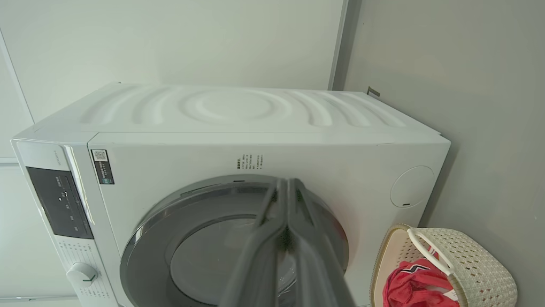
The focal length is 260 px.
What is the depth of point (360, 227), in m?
0.567
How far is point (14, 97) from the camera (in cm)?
87.7
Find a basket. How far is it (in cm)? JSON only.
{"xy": [481, 278], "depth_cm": 41.5}
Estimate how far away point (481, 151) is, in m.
0.516
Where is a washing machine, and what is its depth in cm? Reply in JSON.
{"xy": [152, 163], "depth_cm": 44.6}
